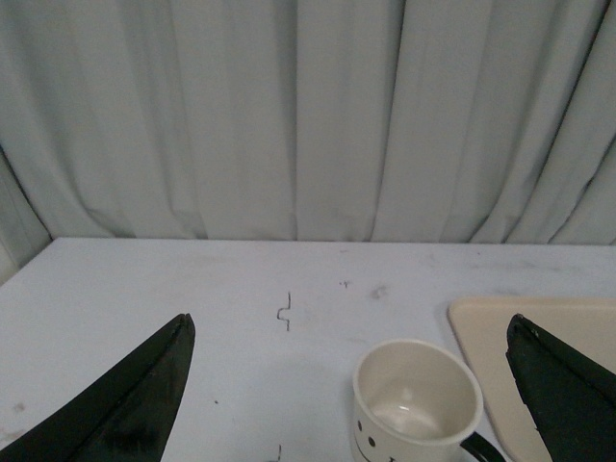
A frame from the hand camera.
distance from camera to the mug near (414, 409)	36.1cm
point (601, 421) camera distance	7.2cm
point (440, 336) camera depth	44.5cm
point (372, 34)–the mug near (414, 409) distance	39.4cm
